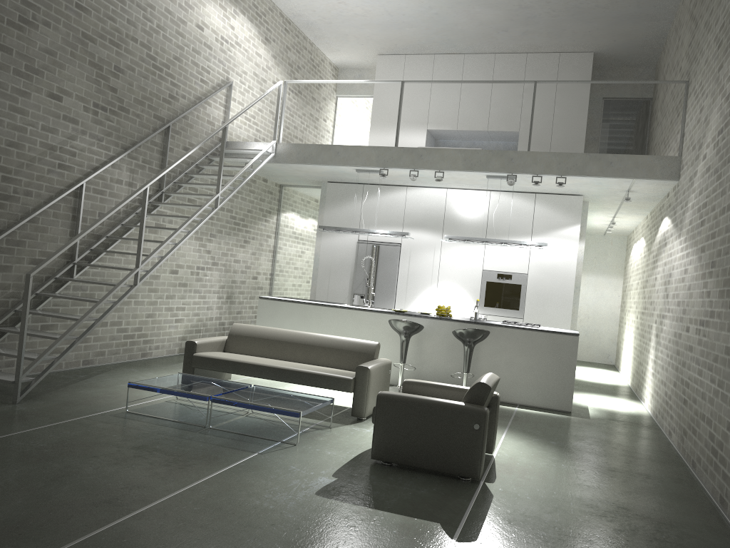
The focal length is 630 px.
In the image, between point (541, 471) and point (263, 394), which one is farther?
point (263, 394)

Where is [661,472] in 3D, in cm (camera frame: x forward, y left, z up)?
(536, -252, -168)

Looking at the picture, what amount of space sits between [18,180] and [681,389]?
7007mm

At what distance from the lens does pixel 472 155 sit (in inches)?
341

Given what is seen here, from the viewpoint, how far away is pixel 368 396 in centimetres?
616

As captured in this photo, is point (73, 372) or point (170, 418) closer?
point (170, 418)

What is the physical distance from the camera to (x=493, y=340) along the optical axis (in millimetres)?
8080

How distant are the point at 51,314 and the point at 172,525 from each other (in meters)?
3.79

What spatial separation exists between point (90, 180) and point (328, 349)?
337 centimetres

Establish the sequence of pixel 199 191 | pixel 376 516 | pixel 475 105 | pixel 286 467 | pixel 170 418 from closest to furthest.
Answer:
pixel 376 516 < pixel 286 467 < pixel 170 418 < pixel 199 191 < pixel 475 105

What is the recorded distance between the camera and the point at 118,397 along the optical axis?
6.11 metres

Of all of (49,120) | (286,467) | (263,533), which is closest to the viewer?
(263,533)

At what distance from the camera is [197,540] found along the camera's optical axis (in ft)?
10.3

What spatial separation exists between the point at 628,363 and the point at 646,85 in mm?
5307

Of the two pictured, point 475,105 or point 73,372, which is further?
point 475,105

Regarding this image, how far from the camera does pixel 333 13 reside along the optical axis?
36.6 ft

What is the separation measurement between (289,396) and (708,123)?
16.2 feet

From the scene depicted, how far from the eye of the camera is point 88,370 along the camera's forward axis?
288 inches

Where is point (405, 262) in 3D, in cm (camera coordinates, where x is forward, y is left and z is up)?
(1044, -67, 19)

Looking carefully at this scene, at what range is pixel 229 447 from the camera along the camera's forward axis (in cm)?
479

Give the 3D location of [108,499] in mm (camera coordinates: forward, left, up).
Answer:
(3540, 1439, -1259)

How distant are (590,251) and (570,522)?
469 inches

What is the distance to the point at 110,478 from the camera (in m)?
3.87
